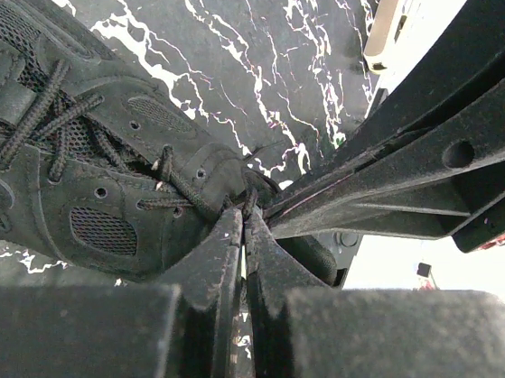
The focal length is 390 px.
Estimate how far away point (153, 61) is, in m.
0.242
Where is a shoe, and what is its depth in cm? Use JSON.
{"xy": [40, 152], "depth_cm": 12.3}
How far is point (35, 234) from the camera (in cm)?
13.6
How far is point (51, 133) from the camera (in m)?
0.124
